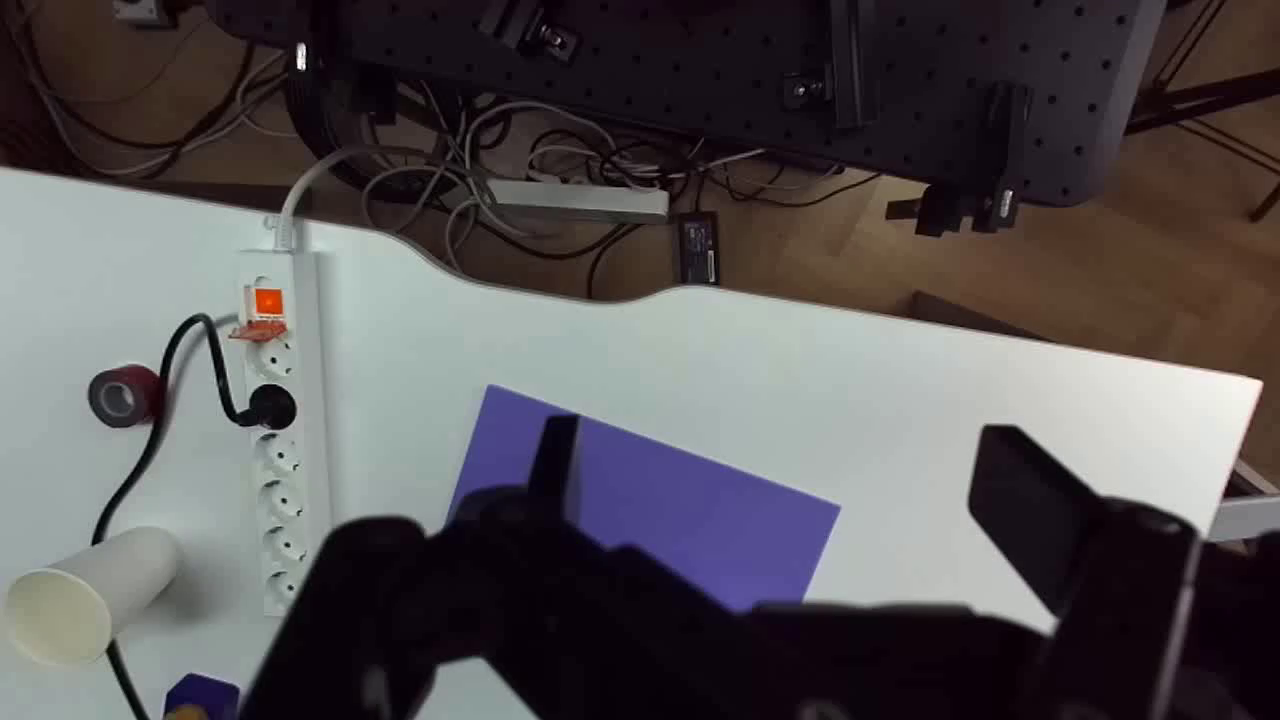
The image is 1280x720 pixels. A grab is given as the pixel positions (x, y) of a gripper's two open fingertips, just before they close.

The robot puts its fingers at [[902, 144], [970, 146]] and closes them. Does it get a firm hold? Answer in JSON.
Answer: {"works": false, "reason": "misses"}

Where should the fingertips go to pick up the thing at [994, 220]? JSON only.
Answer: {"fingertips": [[953, 173], [1037, 165]]}

